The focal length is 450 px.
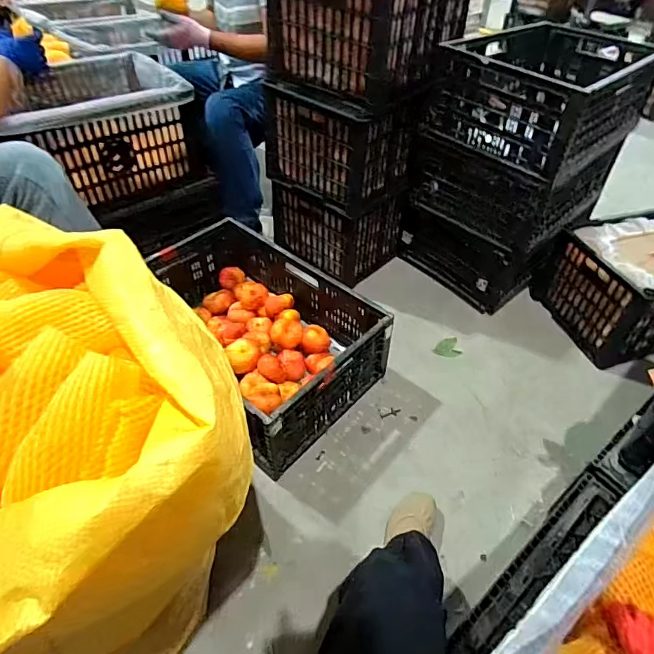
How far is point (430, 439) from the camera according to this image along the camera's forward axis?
3.644 feet

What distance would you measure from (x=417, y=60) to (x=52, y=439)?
122.3 cm

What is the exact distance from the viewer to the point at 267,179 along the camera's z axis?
5.149 feet

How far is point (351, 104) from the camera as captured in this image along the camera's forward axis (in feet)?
3.702

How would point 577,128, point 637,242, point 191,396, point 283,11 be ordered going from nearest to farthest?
point 191,396
point 577,128
point 283,11
point 637,242

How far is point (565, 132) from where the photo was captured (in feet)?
3.249

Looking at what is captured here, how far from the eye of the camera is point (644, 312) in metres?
1.134

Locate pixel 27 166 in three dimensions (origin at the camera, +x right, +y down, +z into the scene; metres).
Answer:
(-0.669, -0.363, 1.076)

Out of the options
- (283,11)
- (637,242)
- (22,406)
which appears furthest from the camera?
(637,242)

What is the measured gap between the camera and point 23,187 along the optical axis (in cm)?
108.1

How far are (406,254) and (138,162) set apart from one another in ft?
3.007

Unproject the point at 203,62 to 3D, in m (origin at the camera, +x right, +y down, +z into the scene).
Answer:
(-0.455, -0.994, 1.719)

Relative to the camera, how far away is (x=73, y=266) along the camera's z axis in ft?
1.844

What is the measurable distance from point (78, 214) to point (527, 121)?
1.141m

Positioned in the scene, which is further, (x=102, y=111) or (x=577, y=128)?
(x=102, y=111)

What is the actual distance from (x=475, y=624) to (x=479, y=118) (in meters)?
1.109

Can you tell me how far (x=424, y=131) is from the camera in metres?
1.286

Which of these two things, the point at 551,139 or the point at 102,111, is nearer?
the point at 551,139

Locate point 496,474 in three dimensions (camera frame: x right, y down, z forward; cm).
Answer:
(40.2, 34.6, 104.7)

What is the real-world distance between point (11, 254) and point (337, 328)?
873mm

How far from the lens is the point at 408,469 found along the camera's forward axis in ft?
3.482

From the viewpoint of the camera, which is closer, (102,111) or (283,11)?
(283,11)

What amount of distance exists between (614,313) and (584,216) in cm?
47.0
